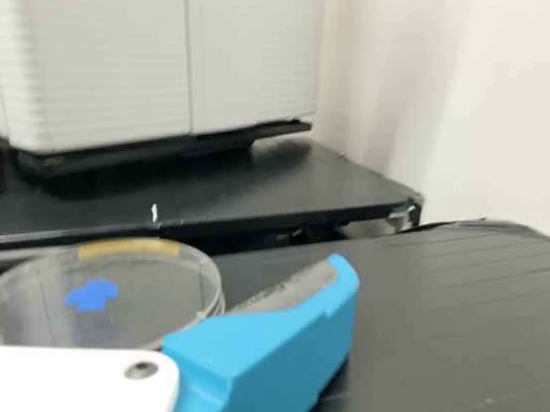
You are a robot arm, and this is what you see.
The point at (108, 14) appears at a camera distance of 304 mm.
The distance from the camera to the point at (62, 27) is 285 mm.
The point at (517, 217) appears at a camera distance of 320 mm.
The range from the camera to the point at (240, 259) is 227 mm.
